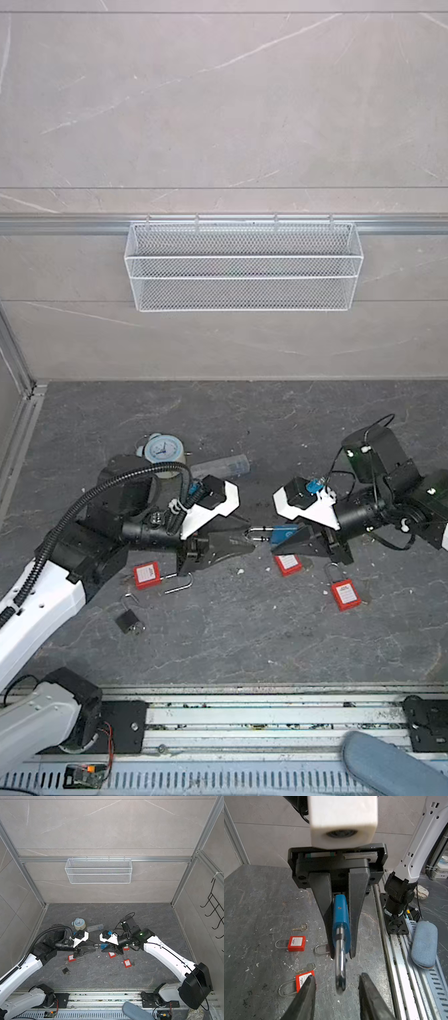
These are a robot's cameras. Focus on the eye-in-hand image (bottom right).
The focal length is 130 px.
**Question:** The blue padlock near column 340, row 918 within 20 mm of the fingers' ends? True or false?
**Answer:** False

